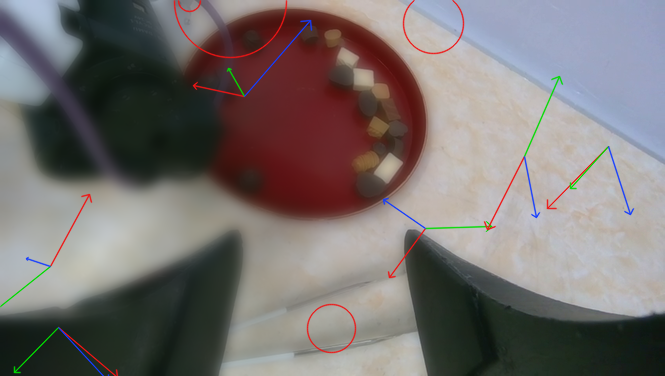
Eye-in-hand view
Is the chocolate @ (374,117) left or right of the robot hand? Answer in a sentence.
Relative to the end effector, the chocolate @ (374,117) falls on the right.
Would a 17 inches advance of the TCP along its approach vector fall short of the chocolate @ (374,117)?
no
